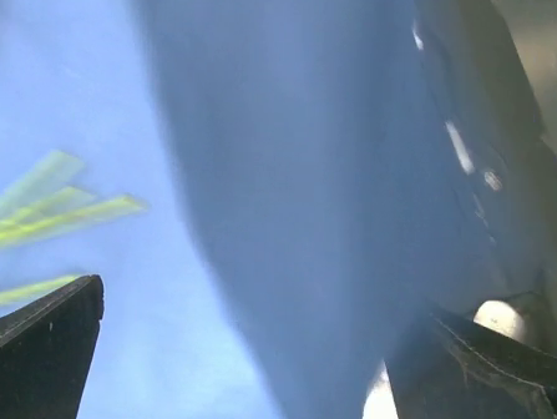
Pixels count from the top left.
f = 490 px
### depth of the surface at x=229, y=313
about 37.1 cm

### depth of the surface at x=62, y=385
about 11.7 cm

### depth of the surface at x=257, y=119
about 36.9 cm

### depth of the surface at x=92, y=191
about 38.3 cm

